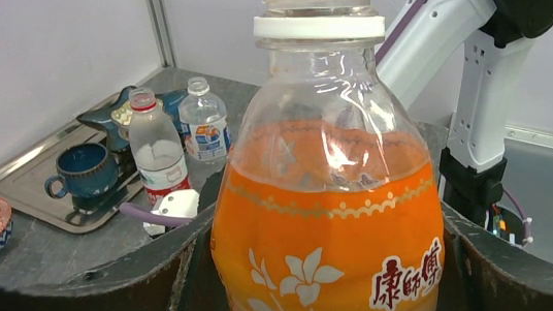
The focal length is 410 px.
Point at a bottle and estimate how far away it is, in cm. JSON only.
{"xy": [327, 238], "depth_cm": 8.1}
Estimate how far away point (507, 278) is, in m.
0.073
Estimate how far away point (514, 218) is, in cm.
66.3
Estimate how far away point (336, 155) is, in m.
0.085
